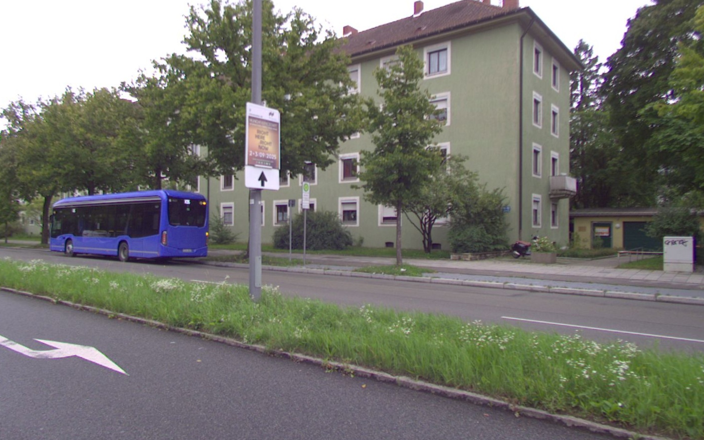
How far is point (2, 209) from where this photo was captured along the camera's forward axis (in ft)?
135

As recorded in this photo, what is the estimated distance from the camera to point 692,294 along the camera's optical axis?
43.2ft

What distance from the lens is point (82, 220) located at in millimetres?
26391

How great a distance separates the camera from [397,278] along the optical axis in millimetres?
17177

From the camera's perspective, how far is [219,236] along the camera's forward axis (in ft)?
123

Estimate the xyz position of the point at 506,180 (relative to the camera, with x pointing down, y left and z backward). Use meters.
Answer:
(-2.10, -8.23, -27.87)

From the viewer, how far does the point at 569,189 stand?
32.4m

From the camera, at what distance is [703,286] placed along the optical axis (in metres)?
14.9

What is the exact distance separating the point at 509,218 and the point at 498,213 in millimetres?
1322

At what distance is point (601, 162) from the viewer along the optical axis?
4083cm

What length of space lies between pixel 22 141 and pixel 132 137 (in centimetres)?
1373

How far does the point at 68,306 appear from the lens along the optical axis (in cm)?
832

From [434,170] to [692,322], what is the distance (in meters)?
10.6

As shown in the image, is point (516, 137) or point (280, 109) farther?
point (516, 137)

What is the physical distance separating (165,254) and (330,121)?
355 inches

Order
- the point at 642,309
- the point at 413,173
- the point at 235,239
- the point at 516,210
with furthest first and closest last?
the point at 235,239 > the point at 516,210 > the point at 413,173 > the point at 642,309

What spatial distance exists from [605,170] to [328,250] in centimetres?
2309

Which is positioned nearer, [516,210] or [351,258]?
[351,258]

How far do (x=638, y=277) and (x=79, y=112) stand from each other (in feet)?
98.7

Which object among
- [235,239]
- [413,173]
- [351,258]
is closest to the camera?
[413,173]

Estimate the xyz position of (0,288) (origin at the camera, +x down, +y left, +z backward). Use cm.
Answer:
(148, 778, -1031)

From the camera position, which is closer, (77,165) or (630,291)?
(630,291)

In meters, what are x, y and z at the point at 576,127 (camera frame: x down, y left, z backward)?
(-7.18, -17.80, -41.85)
